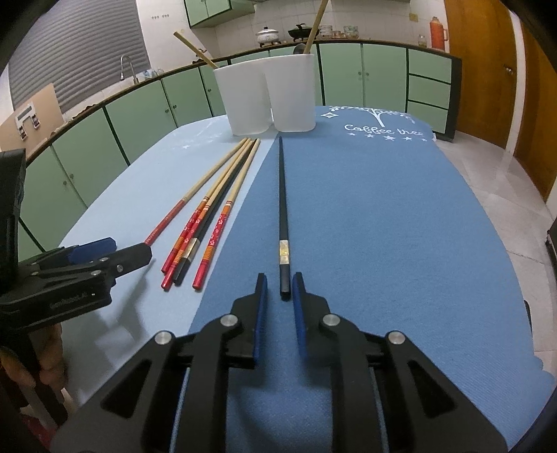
(1) I'm wondering how far the long black chopstick near (281, 195) is from pixel (320, 203).
A) 35 mm
B) 106 mm
C) 61 mm
Solution: A
(2) I'm wondering how far pixel (161, 150) is from pixel (210, 195).
A) 271 mm
B) 136 mm
C) 1079 mm
D) 541 mm
Solution: A
(3) I'm wondering how far pixel (247, 279) is from pixel (327, 208).
A) 27 mm
B) 86 mm
C) 58 mm
D) 40 mm
Solution: B
